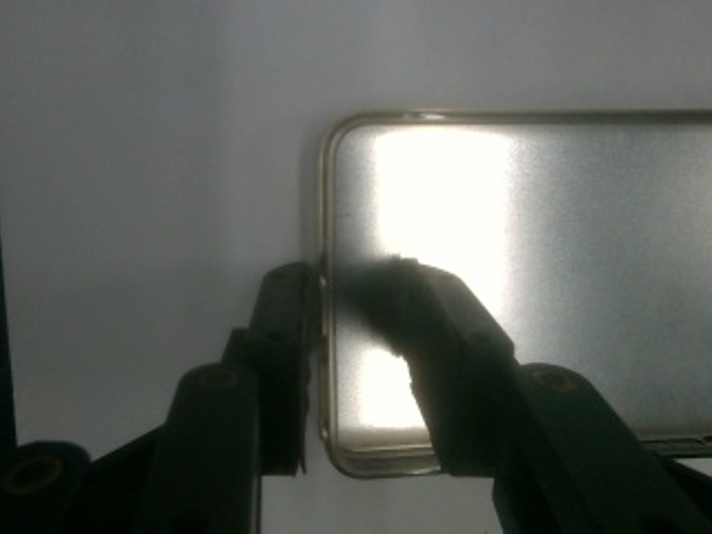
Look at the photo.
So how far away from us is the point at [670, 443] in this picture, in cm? ~12cm.
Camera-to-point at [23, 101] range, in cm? ~9cm.
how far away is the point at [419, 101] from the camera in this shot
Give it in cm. ~11cm.
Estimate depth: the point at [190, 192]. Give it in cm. ~10cm.
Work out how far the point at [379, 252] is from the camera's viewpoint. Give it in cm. ~11cm.
